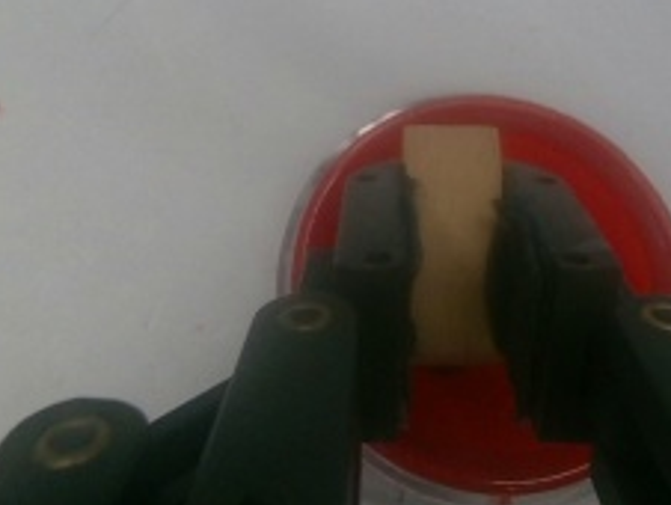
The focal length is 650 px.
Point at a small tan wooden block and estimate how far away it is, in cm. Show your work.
Position in the image: (452, 155)
Opposite edges: (452, 126), (452, 363)
Span in pixels = 363 − 126 = 237 px
Actual span ≈ 3.6 cm
Depth = focal length × actual span / span in pixels = 650 × 3.6 / 237 = 9.9 cm
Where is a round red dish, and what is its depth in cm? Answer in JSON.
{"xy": [464, 447], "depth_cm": 10.9}
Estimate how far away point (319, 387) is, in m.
0.062
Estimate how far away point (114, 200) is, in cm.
13.6
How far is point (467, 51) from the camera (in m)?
0.157
